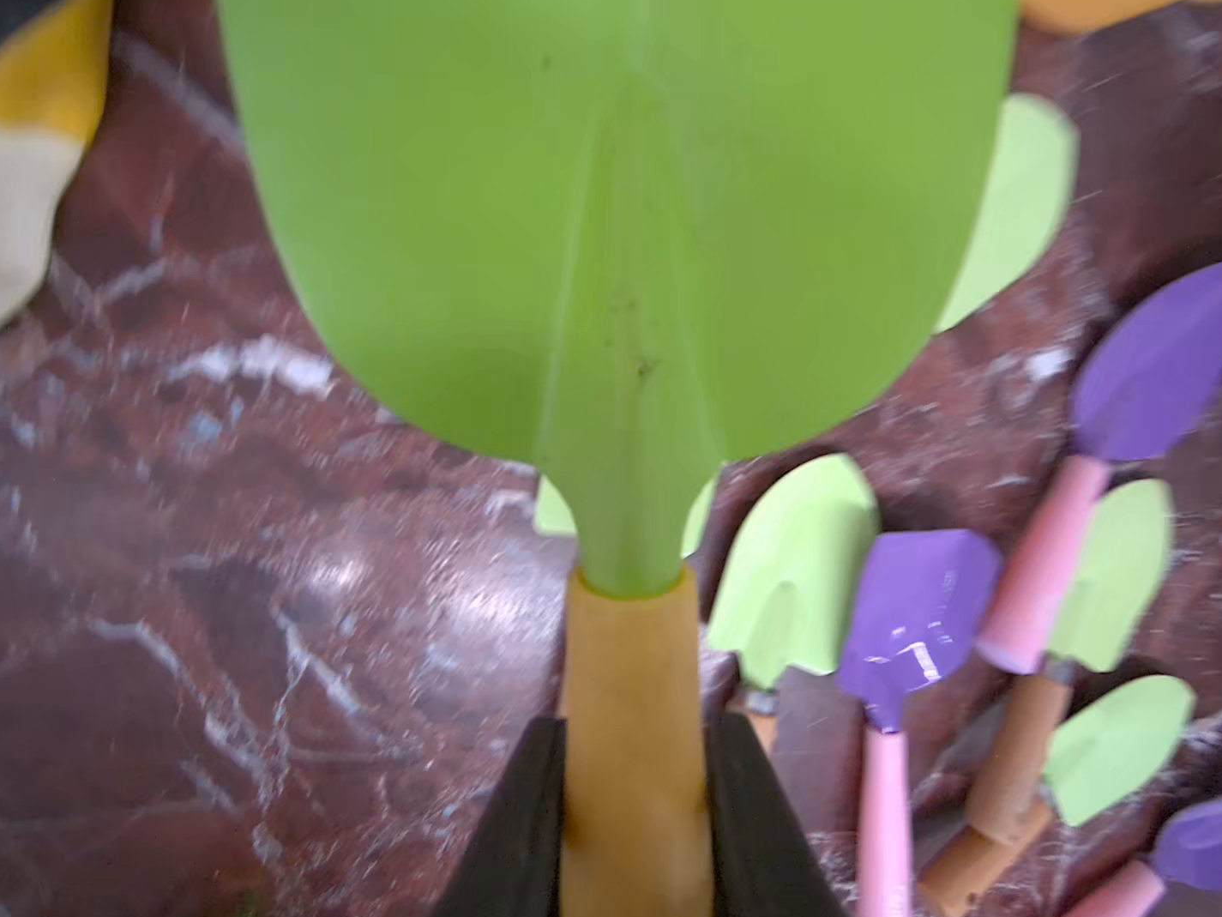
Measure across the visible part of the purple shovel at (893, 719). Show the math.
Physical size: about 16.9 cm
Endpoints: (857, 872), (939, 531)
Size in the image = sqrt((939 - 857)^2 + (872 - 531)^2) = 351 px
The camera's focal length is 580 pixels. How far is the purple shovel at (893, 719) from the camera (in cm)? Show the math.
Depth = focal length * physical size / size in the image = 580 * 16.9 / 351 = 27.9 cm
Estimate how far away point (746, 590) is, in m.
0.263
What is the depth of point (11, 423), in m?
0.202
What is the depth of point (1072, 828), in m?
0.342
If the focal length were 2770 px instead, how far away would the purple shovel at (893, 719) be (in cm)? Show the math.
Depth = focal length * physical size / size in the image = 2770 * 16.9 / 351 = 133.4 cm
